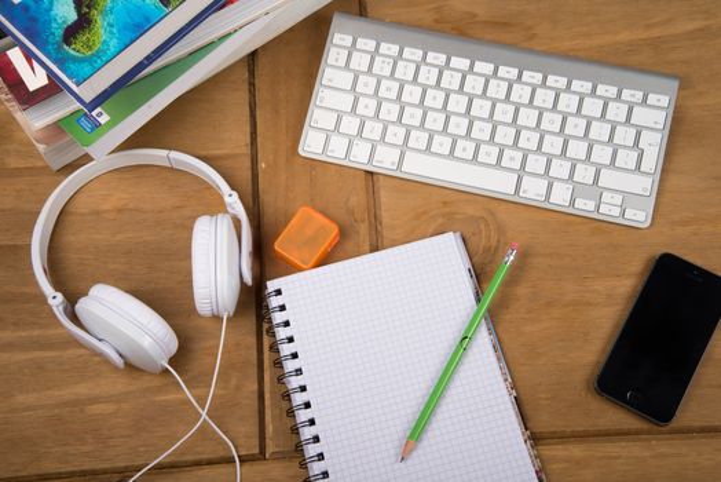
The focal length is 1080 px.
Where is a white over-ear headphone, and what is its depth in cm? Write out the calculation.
Position in the image: (125, 311)
Edge pixels: (70, 331), (238, 198)
Size in the image = √((238 - 70)² + (331 - 198)²) = 214 px
True size ≈ 15.7 cm
Distance = focal length × true size / size in the image = 1080 × 15.7 / 214 = 79.2 cm
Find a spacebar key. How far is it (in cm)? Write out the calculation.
Position in the image: (460, 172)
Edge pixels: (403, 161), (515, 185)
Size in the image = √((515 - 403)² + (185 - 161)²) = 115 px
True size ≈ 9.2 cm
Distance = focal length × true size / size in the image = 1080 × 9.2 / 115 = 86.4 cm
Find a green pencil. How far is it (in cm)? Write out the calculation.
Position in the image: (456, 355)
Edge pixels: (401, 460), (516, 245)
Size in the image = √((516 - 401)² + (460 - 245)²) = 244 px
True size ≈ 18.3 cm
Distance = focal length × true size / size in the image = 1080 × 18.3 / 244 = 81.0 cm
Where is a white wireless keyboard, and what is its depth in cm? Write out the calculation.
Position in the image: (491, 119)
Edge pixels: (315, 86), (662, 152)
Size in the image = √((662 - 315)² + (152 - 86)²) = 353 px
True size ≈ 28.9 cm
Distance = focal length × true size / size in the image = 1080 × 28.9 / 353 = 88.4 cm
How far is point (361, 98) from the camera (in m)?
0.892
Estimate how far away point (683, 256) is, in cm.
86.2
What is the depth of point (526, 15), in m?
0.936
